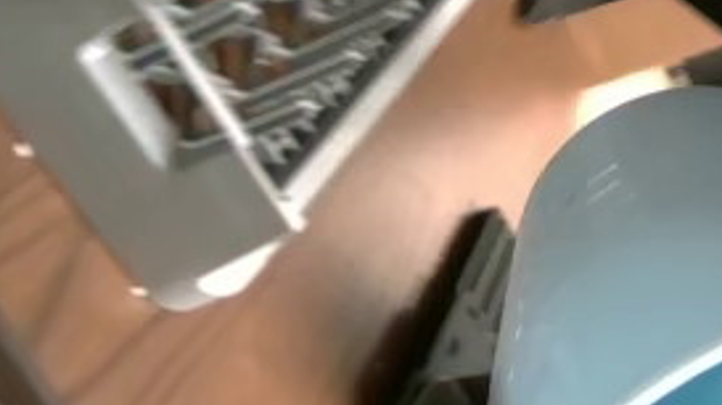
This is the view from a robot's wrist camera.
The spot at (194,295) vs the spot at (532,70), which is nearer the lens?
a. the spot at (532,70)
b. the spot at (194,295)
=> b
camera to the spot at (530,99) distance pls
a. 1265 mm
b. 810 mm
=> b
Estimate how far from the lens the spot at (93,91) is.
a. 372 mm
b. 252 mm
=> a
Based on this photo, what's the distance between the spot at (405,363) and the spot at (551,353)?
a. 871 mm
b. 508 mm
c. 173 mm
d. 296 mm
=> b
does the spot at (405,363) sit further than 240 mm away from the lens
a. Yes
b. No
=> a
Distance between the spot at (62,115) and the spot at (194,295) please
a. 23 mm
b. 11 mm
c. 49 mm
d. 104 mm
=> d
